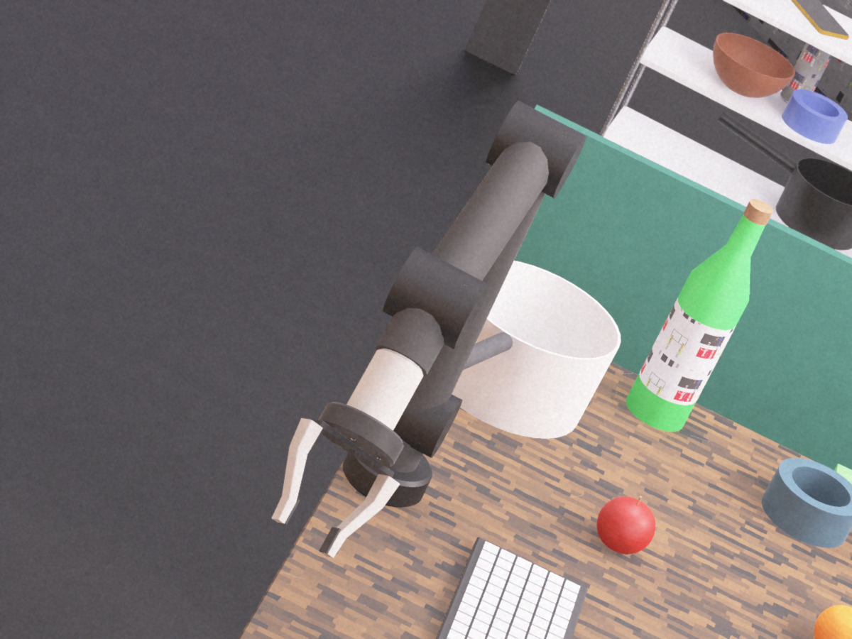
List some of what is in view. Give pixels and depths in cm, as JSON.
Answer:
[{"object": "pot", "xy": [528, 373], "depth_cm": 343.4}]

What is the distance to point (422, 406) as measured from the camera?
3.190 metres

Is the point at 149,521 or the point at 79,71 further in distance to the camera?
the point at 79,71

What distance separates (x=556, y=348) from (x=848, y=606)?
0.508 meters

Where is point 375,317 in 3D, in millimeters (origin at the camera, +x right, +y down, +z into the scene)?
(-92, -4, 5487)

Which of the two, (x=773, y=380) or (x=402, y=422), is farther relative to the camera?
(x=773, y=380)

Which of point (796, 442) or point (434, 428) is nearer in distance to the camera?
point (434, 428)

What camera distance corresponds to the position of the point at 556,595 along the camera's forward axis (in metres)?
3.183

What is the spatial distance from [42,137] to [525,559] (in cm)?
254.6

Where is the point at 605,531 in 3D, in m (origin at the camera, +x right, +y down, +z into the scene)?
(0.197, 0.232, 3.316)

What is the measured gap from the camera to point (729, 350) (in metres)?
4.072

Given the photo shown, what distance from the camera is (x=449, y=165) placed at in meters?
6.158

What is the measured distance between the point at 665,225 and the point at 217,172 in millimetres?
1849

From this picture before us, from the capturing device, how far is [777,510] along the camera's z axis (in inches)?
139.24

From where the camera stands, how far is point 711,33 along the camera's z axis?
24.267 ft

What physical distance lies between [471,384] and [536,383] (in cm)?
7.6

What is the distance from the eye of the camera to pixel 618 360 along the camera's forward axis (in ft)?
13.504

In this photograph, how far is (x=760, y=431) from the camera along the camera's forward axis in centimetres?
410.9
